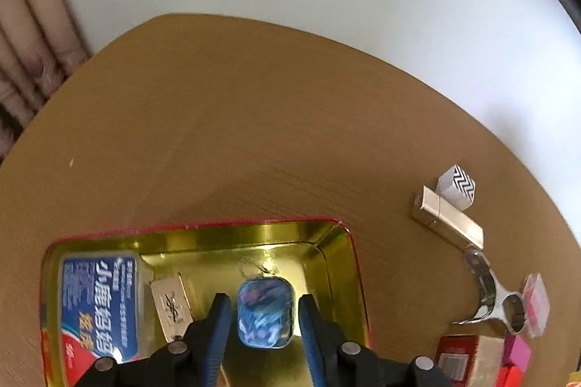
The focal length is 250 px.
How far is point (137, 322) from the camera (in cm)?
11.9
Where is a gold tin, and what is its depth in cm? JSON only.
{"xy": [268, 233], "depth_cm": 15.4}
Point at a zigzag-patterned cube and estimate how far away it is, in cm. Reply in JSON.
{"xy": [456, 187], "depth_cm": 17.4}
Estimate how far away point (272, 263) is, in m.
0.168
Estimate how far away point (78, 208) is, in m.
0.180
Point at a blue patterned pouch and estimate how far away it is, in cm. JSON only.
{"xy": [266, 321], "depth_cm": 11.1}
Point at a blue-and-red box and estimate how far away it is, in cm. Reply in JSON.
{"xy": [99, 310], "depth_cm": 11.6}
